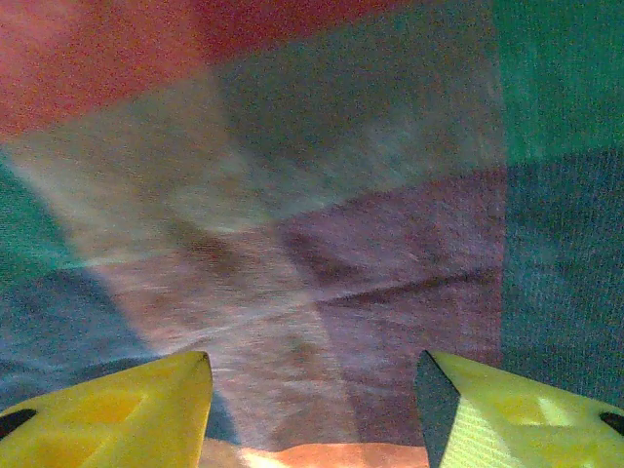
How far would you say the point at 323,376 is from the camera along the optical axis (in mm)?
134

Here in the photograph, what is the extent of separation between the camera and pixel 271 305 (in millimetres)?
121

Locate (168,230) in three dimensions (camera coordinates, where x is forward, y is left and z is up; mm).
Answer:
(112, 42, 1)

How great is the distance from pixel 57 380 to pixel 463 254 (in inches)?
6.25

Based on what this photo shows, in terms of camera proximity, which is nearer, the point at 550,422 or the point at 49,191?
the point at 550,422

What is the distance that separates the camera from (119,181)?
4.13 inches

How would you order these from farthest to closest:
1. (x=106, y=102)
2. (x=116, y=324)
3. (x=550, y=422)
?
1. (x=116, y=324)
2. (x=106, y=102)
3. (x=550, y=422)

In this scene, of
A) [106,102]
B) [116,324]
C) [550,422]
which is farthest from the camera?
[116,324]

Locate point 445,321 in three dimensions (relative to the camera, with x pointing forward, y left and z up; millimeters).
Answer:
(114, -40, -26)

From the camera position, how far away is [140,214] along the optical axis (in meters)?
0.11

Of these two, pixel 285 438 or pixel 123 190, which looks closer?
pixel 123 190

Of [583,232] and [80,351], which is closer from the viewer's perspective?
[583,232]

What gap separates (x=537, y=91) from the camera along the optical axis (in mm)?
77

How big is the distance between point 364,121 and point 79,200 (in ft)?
0.27

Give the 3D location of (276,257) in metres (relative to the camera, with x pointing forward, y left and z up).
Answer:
(0.111, 0.010, -0.007)

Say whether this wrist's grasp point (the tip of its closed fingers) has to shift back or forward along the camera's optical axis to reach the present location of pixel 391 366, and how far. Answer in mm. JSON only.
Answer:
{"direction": "forward", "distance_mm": 33}

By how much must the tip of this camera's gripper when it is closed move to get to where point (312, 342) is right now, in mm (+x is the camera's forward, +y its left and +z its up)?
(33, 1, -2)

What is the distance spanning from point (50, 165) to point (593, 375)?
16.6 cm

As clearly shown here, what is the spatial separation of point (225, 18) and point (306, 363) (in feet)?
0.34

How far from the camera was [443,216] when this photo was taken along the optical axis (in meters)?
0.10

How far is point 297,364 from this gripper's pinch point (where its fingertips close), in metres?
0.04

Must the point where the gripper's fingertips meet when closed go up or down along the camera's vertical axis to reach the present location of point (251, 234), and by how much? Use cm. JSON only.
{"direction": "up", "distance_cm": 3.4}

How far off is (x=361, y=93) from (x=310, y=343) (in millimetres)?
80

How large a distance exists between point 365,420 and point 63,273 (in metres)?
0.12

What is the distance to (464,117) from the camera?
0.274 feet

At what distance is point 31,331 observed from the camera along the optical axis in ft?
0.45

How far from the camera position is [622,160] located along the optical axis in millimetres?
80
